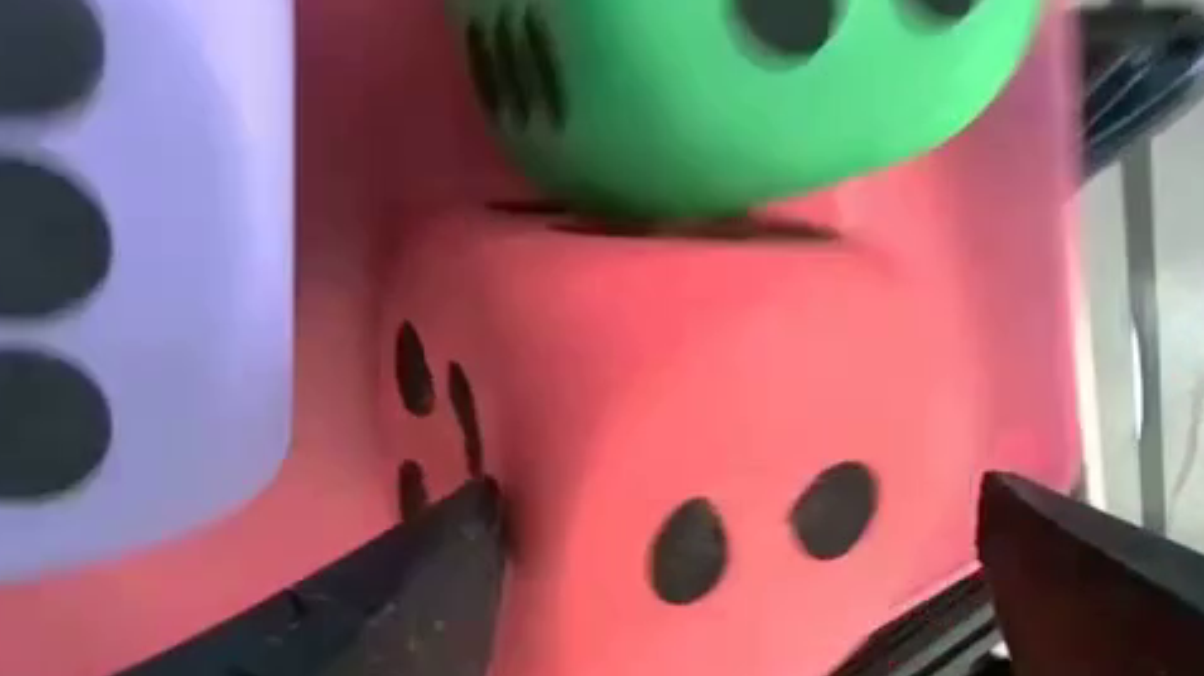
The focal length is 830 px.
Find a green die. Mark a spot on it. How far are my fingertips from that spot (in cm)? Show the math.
Where the fingertips would meet: pixel (762, 521), depth ≈ 10.9 cm
Green die: pixel (738, 49), depth ≈ 10.5 cm
Forward = object depth - fingertip depth = 10.5 - 10.9 = -0.4 cm
Right of the fingertips ≈ -0.3 cm
Down from the fingertips ≈ -6.1 cm
Straight-line distance = sqrt(forward^2 + right^2 + down^2) = sqrt((-0.4)^2 + (-0.3)^2 + (-6.1)^2) = 6.1 cm
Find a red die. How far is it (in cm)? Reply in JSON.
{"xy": [713, 480], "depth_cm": 11.0}
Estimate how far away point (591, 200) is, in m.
0.124
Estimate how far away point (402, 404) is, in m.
0.150
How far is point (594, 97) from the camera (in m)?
0.107
